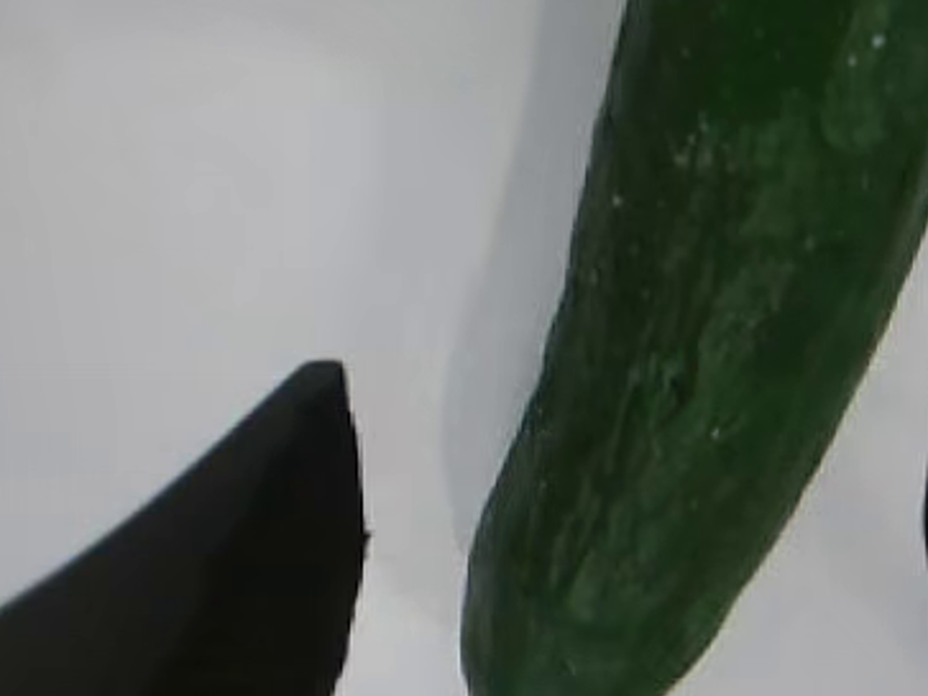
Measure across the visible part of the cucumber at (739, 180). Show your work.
True size ≈ 3.9 cm
Opposite edges: (594, 139), (921, 231)
Size in the image = sqrt((921 - 594)^2 + (231 - 139)^2) = 340 px
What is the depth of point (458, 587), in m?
0.22
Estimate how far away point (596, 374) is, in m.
0.15
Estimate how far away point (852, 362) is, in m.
0.15
